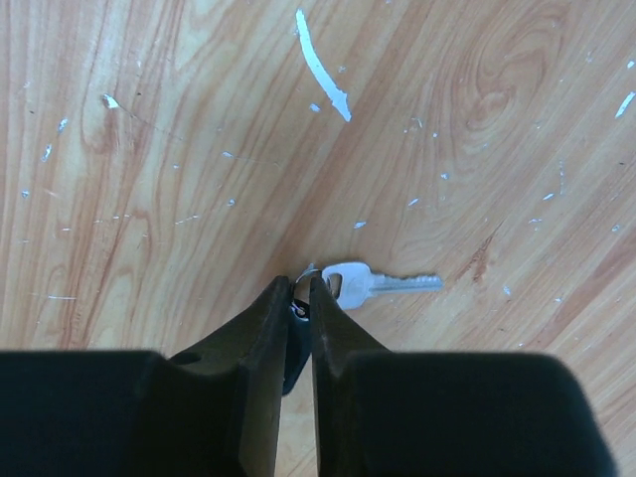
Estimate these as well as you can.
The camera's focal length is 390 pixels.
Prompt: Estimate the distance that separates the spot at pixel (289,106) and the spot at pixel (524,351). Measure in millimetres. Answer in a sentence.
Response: The estimated distance from the spot at pixel (524,351) to the spot at pixel (289,106) is 169 millimetres.

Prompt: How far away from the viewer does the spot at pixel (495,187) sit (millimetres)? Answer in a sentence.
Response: The distance from the camera to the spot at pixel (495,187) is 143 millimetres.

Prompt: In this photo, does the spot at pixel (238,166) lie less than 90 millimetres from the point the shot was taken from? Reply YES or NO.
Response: NO.

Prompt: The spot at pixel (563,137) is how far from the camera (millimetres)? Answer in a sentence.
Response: The spot at pixel (563,137) is at a depth of 137 millimetres.

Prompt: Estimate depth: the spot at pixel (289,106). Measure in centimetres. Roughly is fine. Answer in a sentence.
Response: The spot at pixel (289,106) is at a depth of 12 centimetres.

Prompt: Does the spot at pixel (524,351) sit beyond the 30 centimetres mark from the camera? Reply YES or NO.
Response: NO.

